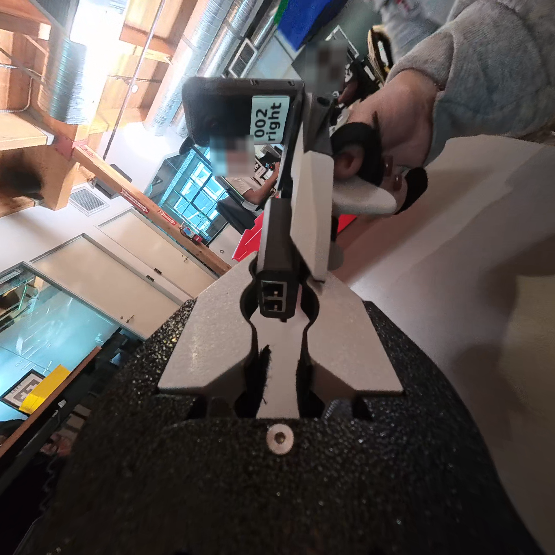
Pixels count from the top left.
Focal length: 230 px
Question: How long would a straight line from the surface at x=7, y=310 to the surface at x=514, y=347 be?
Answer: 448.5 cm.

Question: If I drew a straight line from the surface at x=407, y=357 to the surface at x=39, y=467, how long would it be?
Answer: 187.4 cm.

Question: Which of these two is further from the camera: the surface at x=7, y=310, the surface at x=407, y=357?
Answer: The surface at x=7, y=310.

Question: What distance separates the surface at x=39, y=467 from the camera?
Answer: 115.6 cm.

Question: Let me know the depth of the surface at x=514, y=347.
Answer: 12.5 cm.

